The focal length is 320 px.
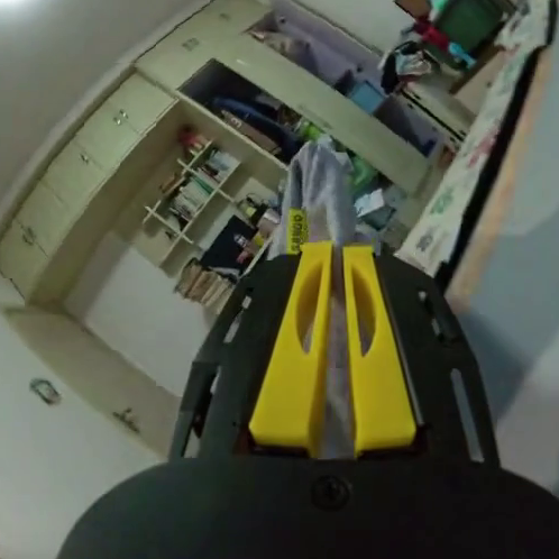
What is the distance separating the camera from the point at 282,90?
335.0cm

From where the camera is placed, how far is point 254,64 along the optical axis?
3.325 m

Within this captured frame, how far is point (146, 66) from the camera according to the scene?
3.213 metres

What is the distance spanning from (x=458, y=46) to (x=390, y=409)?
9.836 feet

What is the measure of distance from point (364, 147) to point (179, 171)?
2482mm

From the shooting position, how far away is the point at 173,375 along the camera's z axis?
13.549ft

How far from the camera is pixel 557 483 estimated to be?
17.0 centimetres

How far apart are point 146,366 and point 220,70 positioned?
12.803 ft

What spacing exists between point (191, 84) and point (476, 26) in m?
3.136

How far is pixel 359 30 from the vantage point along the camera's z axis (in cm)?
297.4

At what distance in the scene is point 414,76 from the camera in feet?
8.032

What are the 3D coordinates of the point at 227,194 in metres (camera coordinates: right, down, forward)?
(-0.706, -1.095, 4.091)

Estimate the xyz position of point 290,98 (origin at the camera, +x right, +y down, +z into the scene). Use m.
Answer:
(0.070, -2.104, 3.353)

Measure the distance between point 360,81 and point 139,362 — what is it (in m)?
4.699

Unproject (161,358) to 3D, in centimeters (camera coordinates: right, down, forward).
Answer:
(-159.8, 106.1, 411.9)

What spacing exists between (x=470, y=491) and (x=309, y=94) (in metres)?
3.995

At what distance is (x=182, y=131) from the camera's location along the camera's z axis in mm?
3954

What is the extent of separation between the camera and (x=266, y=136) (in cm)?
349.5
